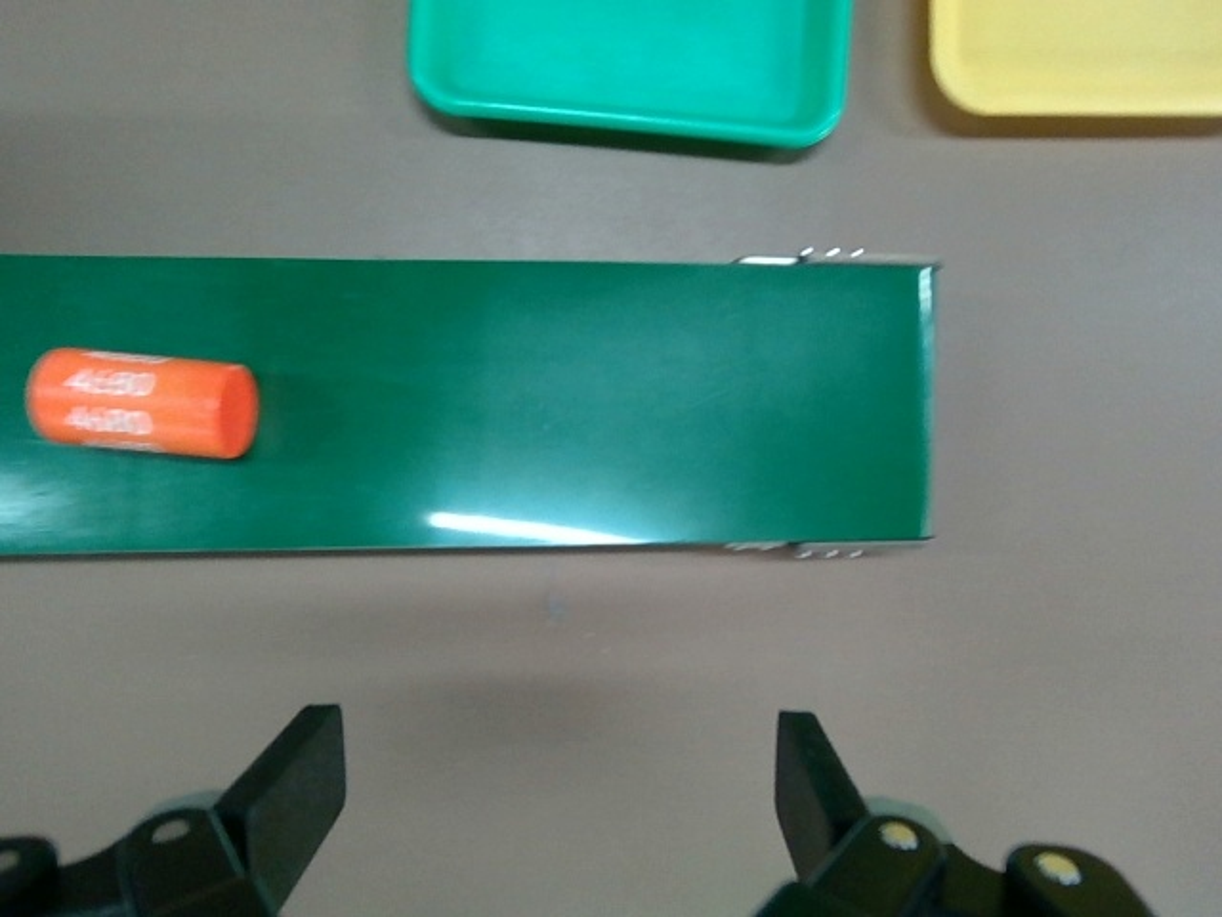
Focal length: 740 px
1. The orange cylinder: how wide?
0.043 m wide.
2. Of the yellow tray and the orange cylinder, which has the smaller depth?
That would be the orange cylinder.
